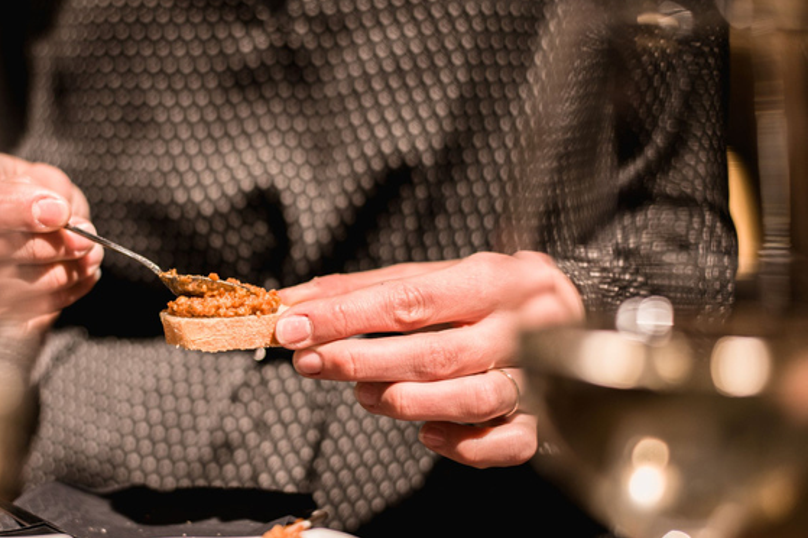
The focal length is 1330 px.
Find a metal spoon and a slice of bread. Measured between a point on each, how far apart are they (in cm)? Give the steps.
Metal spoon: pixel (166, 275), depth ≈ 63.1 cm
Slice of bread: pixel (221, 331), depth ≈ 58.9 cm
Difference across the image ≈ 3.8 cm
Depth difference = 63.1 − 58.9 = 4.2 cm
Straight-line distance = √(difference across the image² + depth difference²) = √(3.8² + 4.2²) = 5.7 cm
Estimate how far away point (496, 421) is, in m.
0.61
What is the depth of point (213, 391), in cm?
69.5
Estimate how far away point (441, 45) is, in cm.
68.7
